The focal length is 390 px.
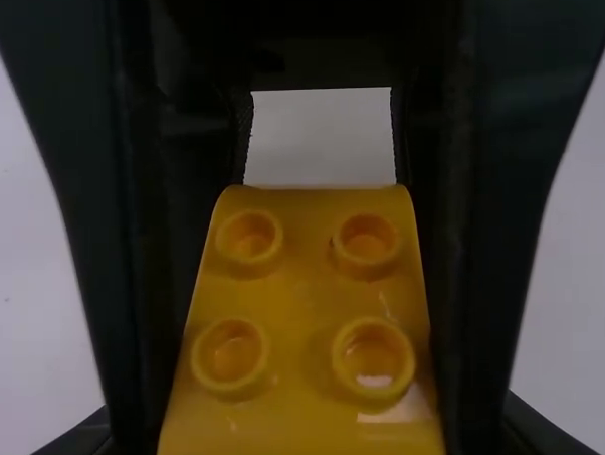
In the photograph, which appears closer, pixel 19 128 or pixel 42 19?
pixel 42 19

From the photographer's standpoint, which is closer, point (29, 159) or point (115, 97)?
point (115, 97)

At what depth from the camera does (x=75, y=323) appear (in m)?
0.123

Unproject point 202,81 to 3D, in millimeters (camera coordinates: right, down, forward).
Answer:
(-20, -29, 78)

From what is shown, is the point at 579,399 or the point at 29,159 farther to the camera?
the point at 29,159

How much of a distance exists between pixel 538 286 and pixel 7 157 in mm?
218

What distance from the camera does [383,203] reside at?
64 millimetres

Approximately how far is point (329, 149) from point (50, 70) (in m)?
0.124

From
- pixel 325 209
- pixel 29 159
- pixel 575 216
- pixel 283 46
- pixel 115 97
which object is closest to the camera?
pixel 115 97

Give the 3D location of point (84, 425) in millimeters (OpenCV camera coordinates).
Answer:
(-34, 31, 61)

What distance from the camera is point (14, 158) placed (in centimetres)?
17.7

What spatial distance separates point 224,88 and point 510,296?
71mm

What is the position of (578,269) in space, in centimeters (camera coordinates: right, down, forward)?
(8.3, 1.3, 11.6)

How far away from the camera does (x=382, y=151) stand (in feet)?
0.506

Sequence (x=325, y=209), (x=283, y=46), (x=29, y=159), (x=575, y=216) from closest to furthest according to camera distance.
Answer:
(x=325, y=209)
(x=283, y=46)
(x=575, y=216)
(x=29, y=159)

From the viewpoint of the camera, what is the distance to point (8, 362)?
11.8cm

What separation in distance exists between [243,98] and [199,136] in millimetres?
27

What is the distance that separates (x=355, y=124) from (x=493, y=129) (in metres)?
0.130

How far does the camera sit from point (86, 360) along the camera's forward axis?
0.378 feet

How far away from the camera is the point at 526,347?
0.342ft

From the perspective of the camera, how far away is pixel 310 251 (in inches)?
2.38

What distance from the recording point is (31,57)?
4.0 centimetres
